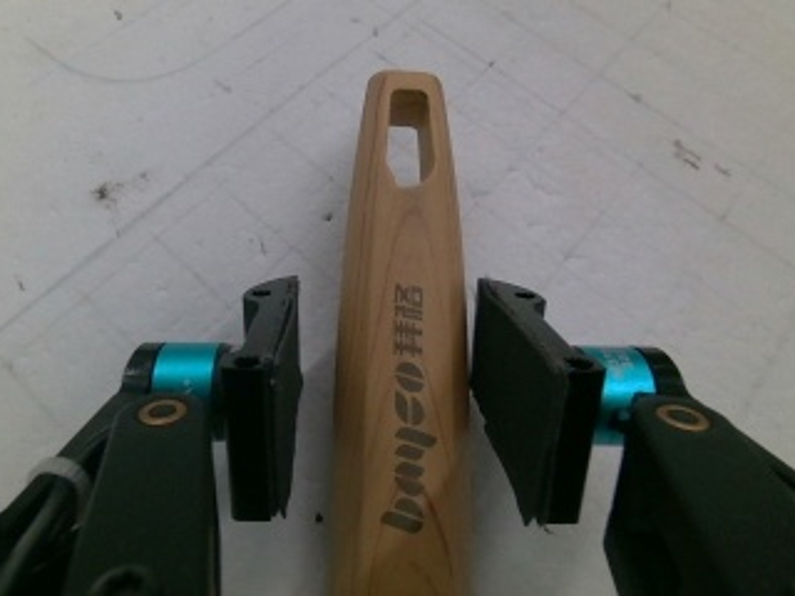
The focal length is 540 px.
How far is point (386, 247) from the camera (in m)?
0.098
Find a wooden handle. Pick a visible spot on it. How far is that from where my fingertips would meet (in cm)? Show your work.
Where the fingertips would meet: at (381, 333), depth ≈ 11.4 cm
Wooden handle: at (403, 490), depth ≈ 8.4 cm
Ahead = object depth - fingertip depth = 8.4 - 11.4 = -3.0 cm
Right of the fingertips ≈ 0.1 cm
Down from the fingertips ≈ 2.3 cm
Straight-line distance = sqrt(ahead^2 + right^2 + down^2) = sqrt((-3.0)^2 + 0.1^2 + 2.3^2) = 3.8 cm
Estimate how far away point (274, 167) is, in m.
0.132
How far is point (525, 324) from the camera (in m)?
0.079
